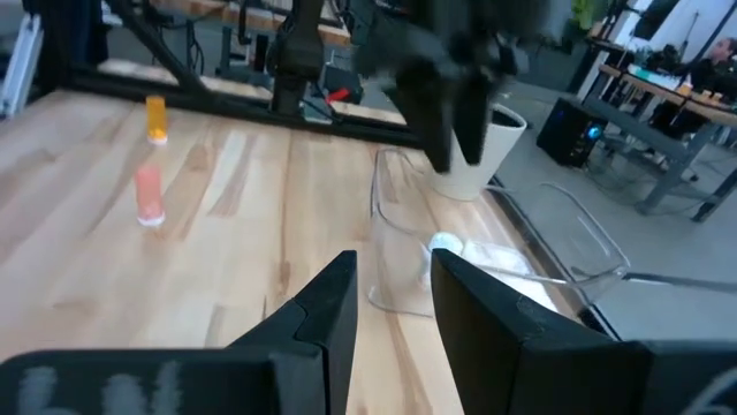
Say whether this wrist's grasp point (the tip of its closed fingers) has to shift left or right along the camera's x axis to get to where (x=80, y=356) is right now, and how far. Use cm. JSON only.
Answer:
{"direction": "left", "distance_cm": 3.7}

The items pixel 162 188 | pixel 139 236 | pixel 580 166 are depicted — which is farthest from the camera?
pixel 580 166

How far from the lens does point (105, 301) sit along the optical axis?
1.030 feet

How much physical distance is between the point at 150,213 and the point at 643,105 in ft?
13.672

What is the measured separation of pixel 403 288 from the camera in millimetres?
411

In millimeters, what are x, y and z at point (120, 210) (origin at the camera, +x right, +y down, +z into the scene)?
(-268, 6, 408)

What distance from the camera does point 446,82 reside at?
24.3 centimetres

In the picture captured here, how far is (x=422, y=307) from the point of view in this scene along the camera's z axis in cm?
39.4

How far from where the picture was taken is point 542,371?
0.175 feet

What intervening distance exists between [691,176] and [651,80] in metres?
1.014

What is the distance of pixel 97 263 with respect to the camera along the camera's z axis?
34.4 centimetres

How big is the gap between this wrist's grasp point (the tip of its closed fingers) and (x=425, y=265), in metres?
0.353

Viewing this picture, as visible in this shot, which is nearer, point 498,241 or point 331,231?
point 331,231

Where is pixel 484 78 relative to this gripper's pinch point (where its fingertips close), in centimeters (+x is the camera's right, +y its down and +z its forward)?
(8.2, -11.6, 18.1)

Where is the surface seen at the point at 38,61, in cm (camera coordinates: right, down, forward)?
(-50.1, -21.9, 57.1)

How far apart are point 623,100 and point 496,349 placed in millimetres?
4245

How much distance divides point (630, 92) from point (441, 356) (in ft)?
13.136

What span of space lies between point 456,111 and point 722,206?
444.0 cm

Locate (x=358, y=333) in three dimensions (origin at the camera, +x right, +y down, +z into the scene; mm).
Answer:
(-6, 120, 349)

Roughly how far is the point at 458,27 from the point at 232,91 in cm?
59.5

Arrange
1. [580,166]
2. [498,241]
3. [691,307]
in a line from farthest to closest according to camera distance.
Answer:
[580,166] > [691,307] > [498,241]

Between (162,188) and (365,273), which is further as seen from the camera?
(162,188)

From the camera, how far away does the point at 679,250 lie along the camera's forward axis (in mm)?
2526

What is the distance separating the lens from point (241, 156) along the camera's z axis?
1.859 feet

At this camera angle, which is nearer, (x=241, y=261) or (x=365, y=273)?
(x=241, y=261)

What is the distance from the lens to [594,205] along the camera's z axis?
282.2 cm

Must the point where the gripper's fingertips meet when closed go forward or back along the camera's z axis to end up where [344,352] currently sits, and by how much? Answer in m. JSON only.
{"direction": "back", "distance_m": 0.030}
